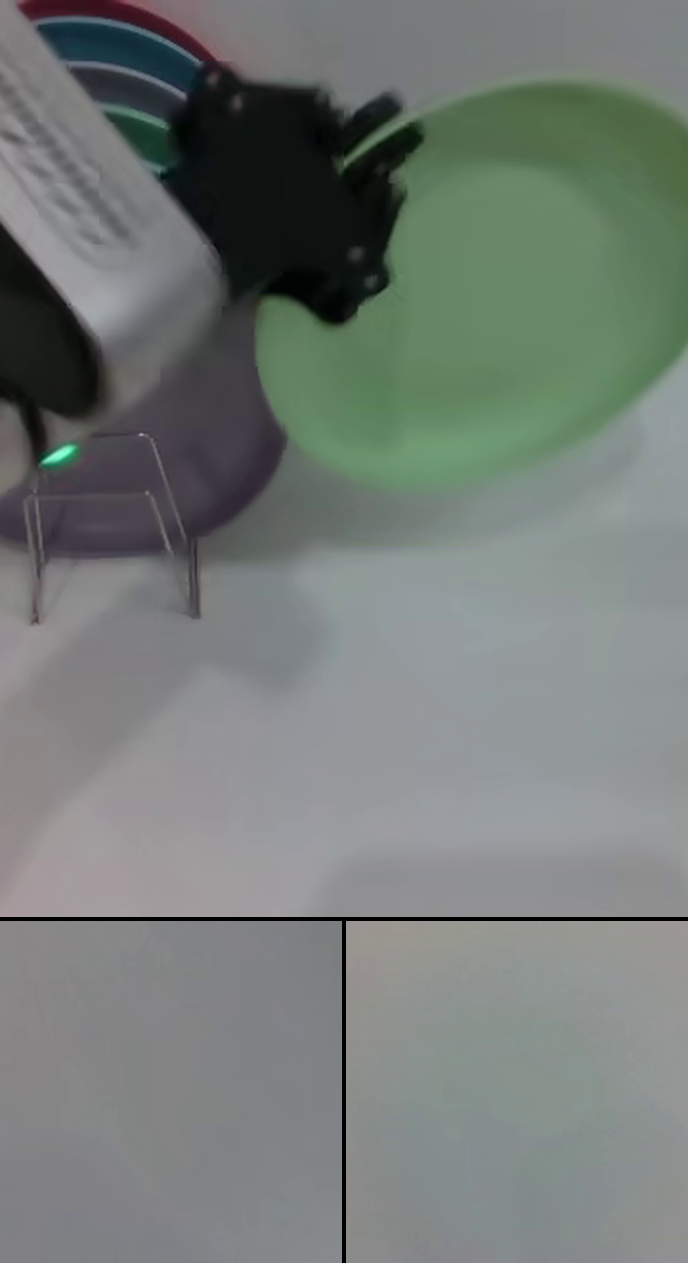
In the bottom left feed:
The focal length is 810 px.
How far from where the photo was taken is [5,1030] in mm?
350

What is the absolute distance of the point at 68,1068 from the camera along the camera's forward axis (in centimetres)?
37.0

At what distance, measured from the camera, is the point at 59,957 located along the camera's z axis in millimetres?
376

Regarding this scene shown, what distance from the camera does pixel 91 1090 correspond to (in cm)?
37.8

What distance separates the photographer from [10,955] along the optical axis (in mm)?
357

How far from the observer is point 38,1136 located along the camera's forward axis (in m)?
0.354

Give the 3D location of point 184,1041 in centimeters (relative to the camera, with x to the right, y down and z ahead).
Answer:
(0.7, -2.6, 42.3)

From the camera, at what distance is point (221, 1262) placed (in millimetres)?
418

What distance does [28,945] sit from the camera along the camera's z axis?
1.197 ft

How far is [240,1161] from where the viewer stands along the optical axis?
0.438 metres
